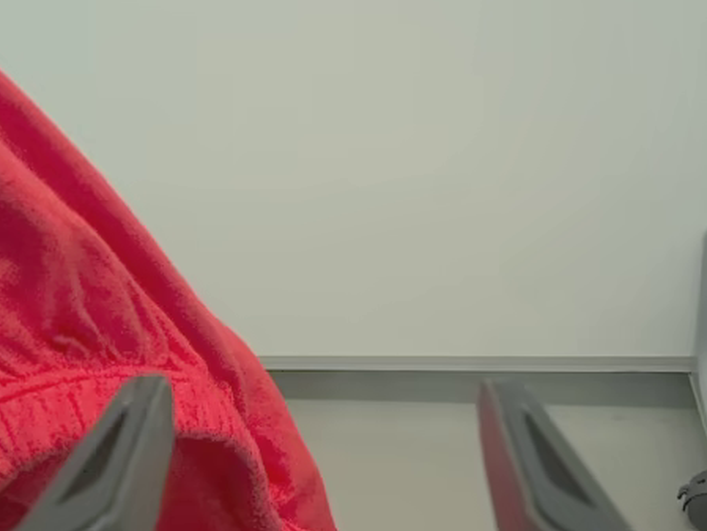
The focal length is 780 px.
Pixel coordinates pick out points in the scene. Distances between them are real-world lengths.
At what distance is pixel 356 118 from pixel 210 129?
16.6 centimetres

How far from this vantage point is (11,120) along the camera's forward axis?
16.5cm

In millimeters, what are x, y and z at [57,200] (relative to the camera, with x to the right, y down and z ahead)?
(-65, -14, 167)

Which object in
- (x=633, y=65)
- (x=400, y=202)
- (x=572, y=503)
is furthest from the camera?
(x=400, y=202)

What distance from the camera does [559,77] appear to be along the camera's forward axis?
0.764 m

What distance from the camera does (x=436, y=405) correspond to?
959mm

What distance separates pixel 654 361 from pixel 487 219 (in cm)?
24.3

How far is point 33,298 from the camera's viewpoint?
160 mm

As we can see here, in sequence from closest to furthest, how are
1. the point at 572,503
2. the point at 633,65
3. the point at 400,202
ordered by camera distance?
the point at 572,503 → the point at 633,65 → the point at 400,202

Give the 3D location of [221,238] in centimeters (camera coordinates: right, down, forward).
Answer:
(-15.8, -3.0, 91.3)

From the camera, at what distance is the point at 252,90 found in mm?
831

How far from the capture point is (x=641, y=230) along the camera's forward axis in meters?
0.807

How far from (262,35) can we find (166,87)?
4.95 inches

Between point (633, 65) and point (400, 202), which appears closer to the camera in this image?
point (633, 65)

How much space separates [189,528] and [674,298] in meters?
0.744

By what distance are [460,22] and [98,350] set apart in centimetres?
66.3

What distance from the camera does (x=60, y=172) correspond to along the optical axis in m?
0.169

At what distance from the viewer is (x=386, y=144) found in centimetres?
82.4

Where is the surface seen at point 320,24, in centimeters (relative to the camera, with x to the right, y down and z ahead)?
(-3.5, -23.6, 78.7)

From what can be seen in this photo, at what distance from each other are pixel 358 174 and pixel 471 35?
17.9 cm

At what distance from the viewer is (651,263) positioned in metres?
0.818

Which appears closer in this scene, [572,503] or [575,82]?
[572,503]
